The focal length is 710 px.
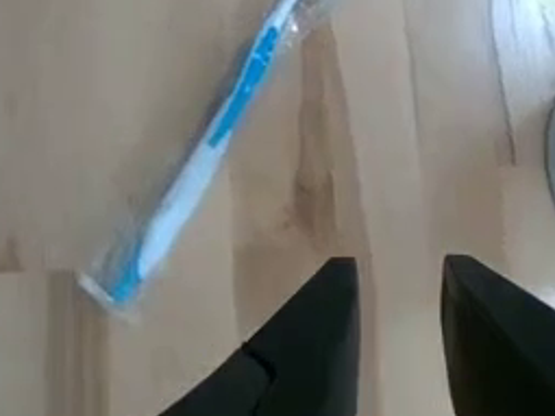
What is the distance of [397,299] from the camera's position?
28.3 cm

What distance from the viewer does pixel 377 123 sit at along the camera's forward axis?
0.298 m

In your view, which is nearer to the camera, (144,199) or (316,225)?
(144,199)

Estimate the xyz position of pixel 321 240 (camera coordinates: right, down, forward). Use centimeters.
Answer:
(1.7, 1.2, 27.4)

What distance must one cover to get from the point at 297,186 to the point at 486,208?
0.095m

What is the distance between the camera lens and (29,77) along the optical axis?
242 millimetres

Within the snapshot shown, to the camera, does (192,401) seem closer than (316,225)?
Yes

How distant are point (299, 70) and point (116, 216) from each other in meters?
0.096

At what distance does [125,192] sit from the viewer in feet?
0.810

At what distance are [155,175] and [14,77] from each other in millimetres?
56

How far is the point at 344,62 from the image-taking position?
0.297 meters

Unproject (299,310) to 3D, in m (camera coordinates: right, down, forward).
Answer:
(0.003, 0.012, 0.086)

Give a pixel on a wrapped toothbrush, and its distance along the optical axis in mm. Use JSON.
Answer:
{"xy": [225, 112], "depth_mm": 259}

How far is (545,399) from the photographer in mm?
66

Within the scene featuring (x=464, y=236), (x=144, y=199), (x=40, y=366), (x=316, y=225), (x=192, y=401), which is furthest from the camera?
(x=464, y=236)

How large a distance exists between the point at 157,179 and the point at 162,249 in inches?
1.05

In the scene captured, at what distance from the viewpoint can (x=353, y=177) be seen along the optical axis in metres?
0.287

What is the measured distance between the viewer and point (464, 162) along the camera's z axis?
314 millimetres
